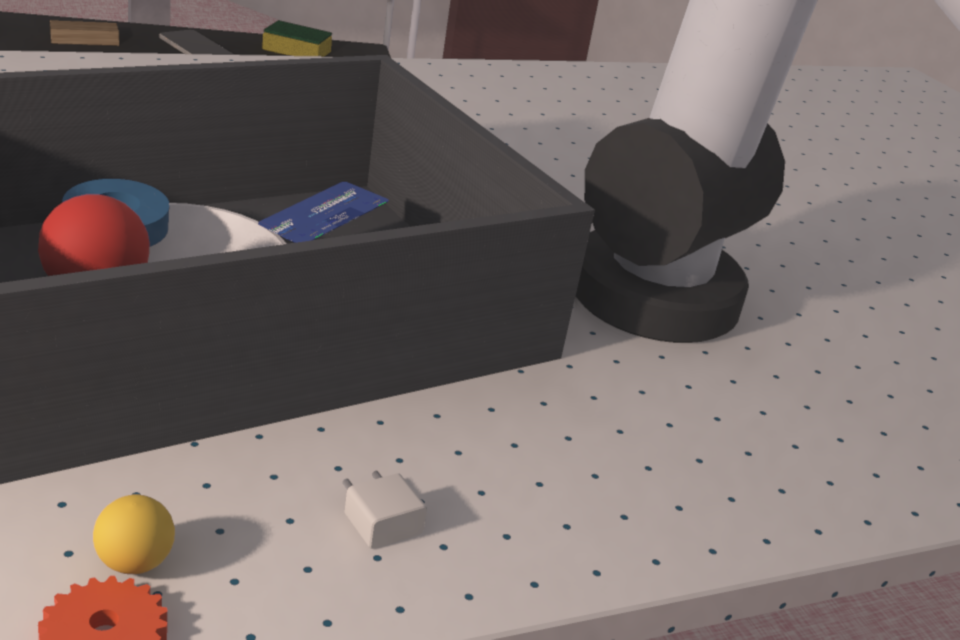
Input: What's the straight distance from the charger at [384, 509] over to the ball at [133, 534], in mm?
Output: 133 mm
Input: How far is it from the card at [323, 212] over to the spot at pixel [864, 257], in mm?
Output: 515 mm
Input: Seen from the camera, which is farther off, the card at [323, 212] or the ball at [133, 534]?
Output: the card
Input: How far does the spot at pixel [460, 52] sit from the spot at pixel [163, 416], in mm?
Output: 2386 mm
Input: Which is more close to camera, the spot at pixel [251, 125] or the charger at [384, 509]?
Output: the charger at [384, 509]
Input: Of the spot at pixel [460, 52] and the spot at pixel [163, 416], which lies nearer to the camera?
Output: the spot at pixel [163, 416]
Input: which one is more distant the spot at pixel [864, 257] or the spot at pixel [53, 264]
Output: the spot at pixel [864, 257]
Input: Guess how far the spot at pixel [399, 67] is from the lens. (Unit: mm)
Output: 935 mm
